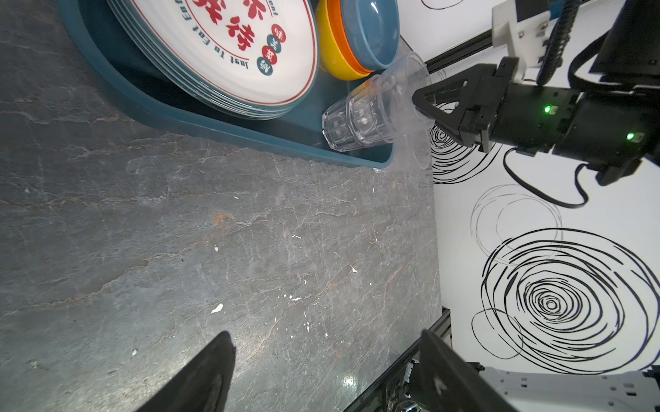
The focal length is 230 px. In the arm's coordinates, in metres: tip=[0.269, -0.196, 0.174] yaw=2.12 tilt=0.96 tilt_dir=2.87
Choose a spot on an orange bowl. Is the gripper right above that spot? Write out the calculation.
Orange bowl: pixel (333, 18)
Spot straight below the gripper: (188, 287)
Offset right in the image: about 0.115 m
Offset up in the image: about 0.290 m
Image right, in the arm's axes = (cos(yaw), sin(yaw)) = (cos(2.12), sin(2.12)) = (-0.522, 0.853)
Image up, in the arm's axes = (-sin(yaw), cos(yaw)) = (-0.853, -0.522)
Move = offset right * image right + offset up * image up = 0.115 * (-0.522, 0.853) + 0.290 * (-0.853, -0.522) = (-0.307, -0.053) m
New position = tip + move = (0.269, -0.196) + (-0.307, -0.053) = (-0.038, -0.249) m
Distance to move = sqrt((-0.307)^2 + (-0.053)^2) = 0.312 m
Lined up (within 0.02 m)? 0.312 >= 0.02, so no
